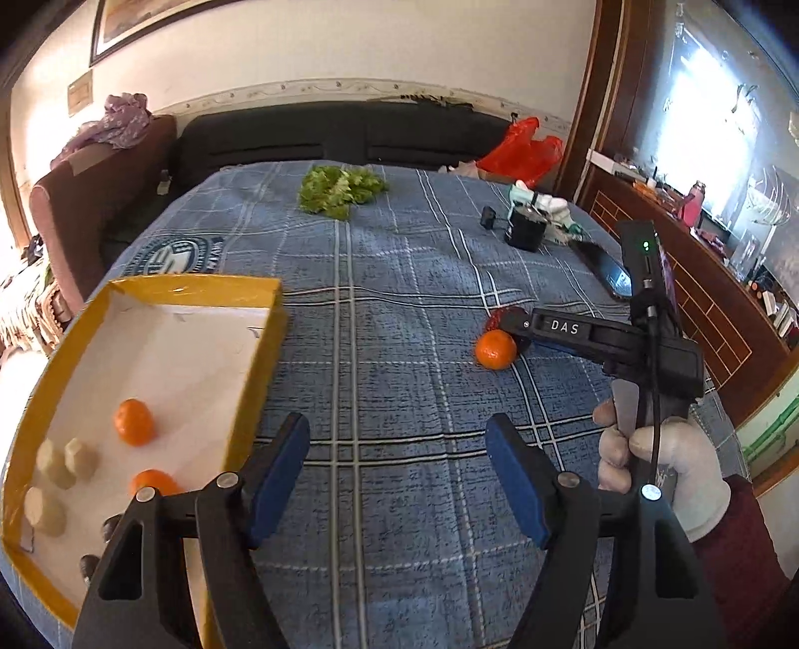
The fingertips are 3.1in off the table.
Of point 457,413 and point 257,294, point 257,294 is higher.
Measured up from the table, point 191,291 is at 0.8in.
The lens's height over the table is 7.8in.
